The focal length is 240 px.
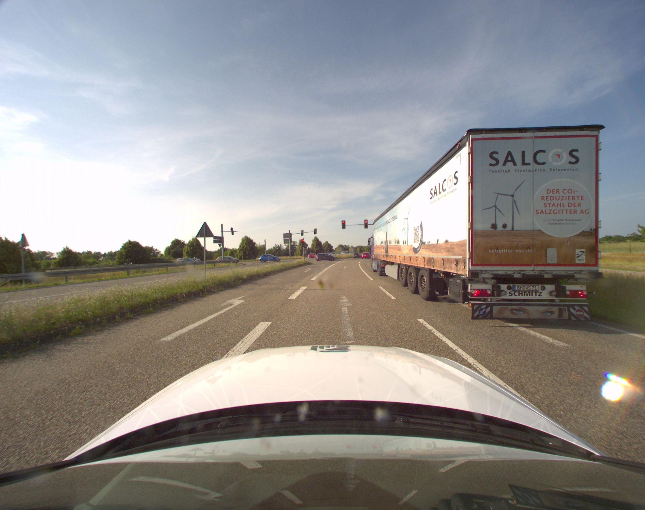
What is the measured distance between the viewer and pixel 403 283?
33.2 ft

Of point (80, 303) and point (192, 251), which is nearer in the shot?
point (80, 303)

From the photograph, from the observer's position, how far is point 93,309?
5.54m

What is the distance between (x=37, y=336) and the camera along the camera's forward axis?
423 centimetres

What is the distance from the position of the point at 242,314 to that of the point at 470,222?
222 inches

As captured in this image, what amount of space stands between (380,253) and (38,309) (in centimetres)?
1393

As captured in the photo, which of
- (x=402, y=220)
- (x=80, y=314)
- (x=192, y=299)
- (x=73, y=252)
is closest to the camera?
(x=80, y=314)

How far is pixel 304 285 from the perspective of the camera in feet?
38.4

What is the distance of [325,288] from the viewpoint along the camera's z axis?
35.1 ft

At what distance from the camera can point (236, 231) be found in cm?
4837

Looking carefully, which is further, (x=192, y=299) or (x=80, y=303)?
(x=192, y=299)

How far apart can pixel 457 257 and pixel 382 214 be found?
9.74m

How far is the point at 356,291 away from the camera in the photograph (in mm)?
9618

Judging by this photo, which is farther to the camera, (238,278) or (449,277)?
(238,278)

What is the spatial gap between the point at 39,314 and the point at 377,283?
1116 centimetres

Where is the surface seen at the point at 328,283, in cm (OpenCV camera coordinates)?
(6, 151, 1243)

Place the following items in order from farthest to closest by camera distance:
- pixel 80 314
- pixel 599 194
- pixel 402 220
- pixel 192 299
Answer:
pixel 402 220 > pixel 192 299 > pixel 80 314 > pixel 599 194

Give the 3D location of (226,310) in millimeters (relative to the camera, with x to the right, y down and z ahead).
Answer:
(-2752, 1537, 6627)

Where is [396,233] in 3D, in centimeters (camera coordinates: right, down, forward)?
(322, -91, 1113)

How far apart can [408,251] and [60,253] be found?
91379mm

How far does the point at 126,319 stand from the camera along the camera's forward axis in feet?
18.9

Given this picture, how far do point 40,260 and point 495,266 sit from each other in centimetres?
5524

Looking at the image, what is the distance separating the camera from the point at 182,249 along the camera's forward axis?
68981mm
